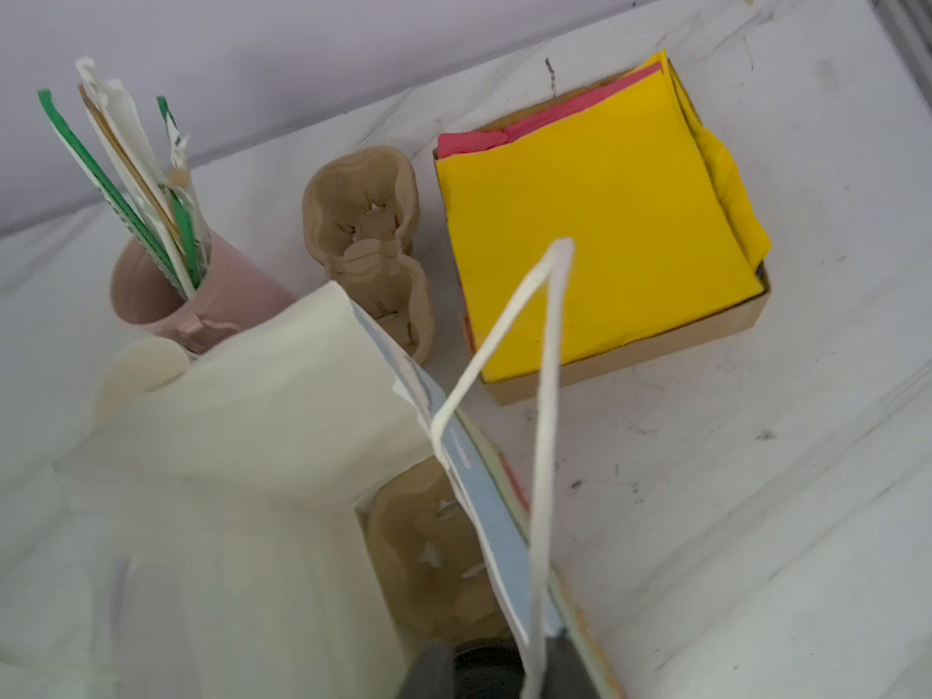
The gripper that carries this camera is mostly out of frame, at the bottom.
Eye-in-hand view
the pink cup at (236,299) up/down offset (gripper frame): down 0.06m
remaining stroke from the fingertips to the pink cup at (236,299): 0.34m
